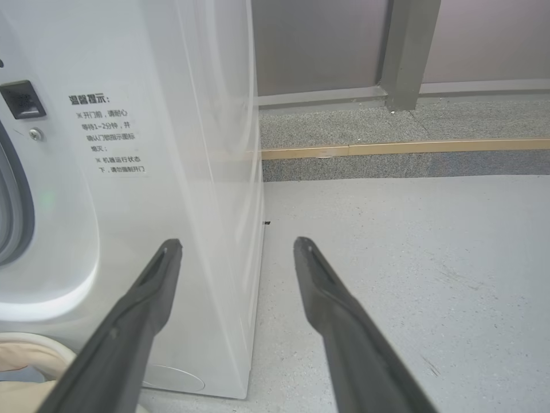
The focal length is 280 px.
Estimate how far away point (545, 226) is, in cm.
65.8
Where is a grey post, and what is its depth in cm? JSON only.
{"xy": [413, 19], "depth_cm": 82.1}
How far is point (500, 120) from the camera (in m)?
0.846
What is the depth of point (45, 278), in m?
0.308
